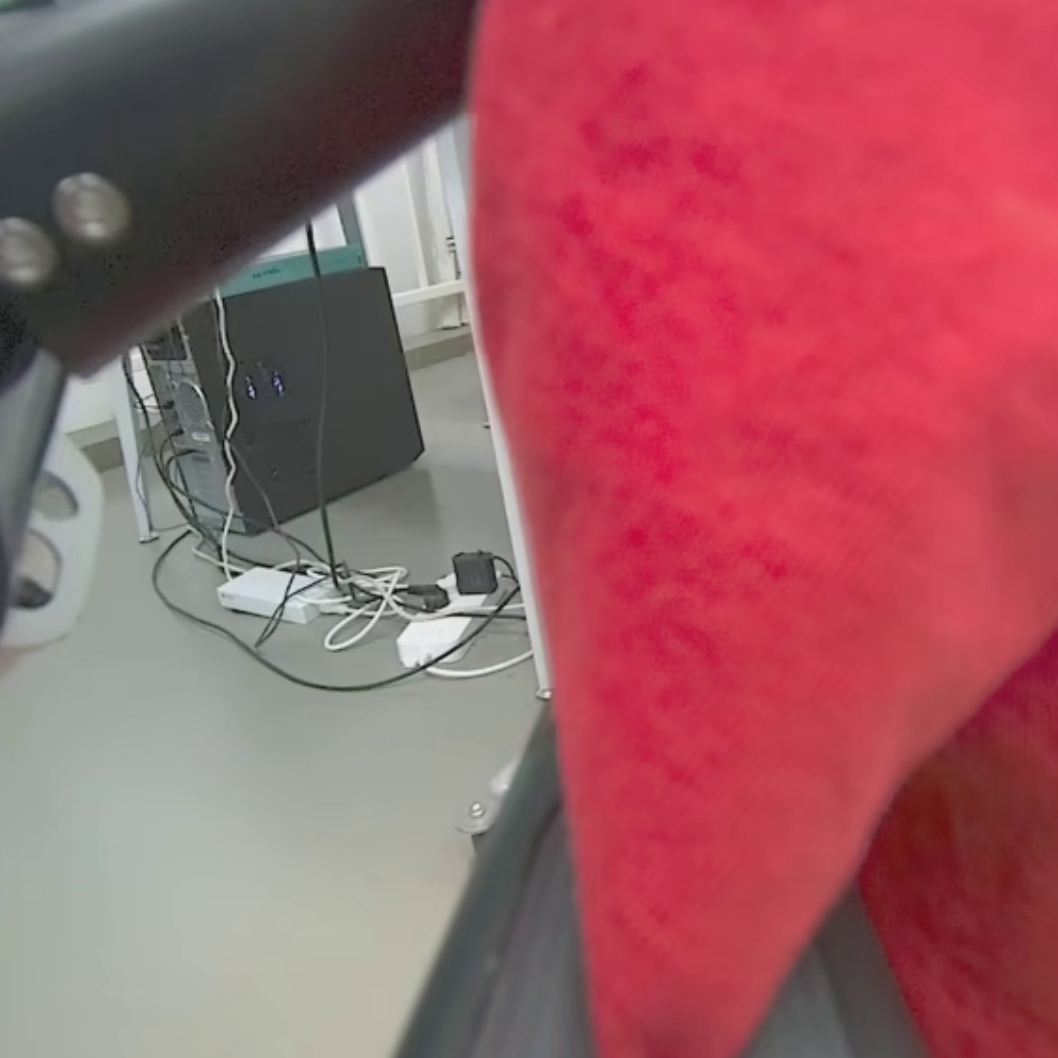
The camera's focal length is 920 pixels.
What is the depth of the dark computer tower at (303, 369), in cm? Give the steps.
True span ≈ 48.1 cm
Edges: (276, 283), (343, 493)
Span in pixels = √((343 − 276)² + (493 − 283)²) = 220 px
Depth = focal length × true span ÷ span in pixels = 920 × 48.1 ÷ 220 = 201.1 cm
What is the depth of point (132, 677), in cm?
134.4
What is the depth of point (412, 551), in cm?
177.0
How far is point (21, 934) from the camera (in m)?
0.873
